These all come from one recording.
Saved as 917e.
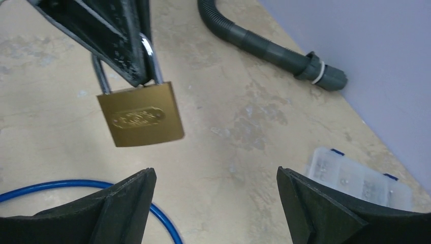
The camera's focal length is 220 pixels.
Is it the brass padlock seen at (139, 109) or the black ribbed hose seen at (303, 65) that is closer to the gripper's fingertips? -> brass padlock
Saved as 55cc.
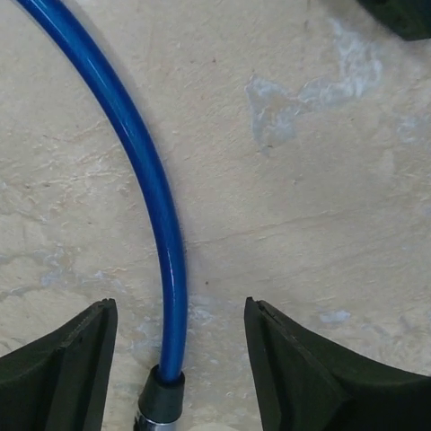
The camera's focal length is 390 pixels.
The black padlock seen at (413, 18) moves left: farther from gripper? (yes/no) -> No.
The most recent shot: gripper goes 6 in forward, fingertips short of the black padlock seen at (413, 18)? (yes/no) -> No.
